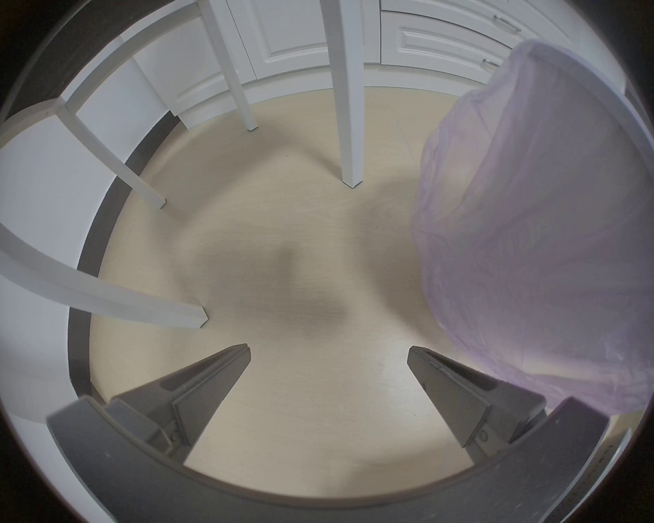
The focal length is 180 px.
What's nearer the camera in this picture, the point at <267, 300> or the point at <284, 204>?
The point at <267, 300>
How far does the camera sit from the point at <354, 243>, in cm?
24.5 centimetres
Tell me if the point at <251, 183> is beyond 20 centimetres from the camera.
Yes
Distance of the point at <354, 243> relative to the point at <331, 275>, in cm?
5.5 centimetres
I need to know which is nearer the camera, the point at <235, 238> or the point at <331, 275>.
The point at <331, 275>
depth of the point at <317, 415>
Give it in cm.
17.7 centimetres
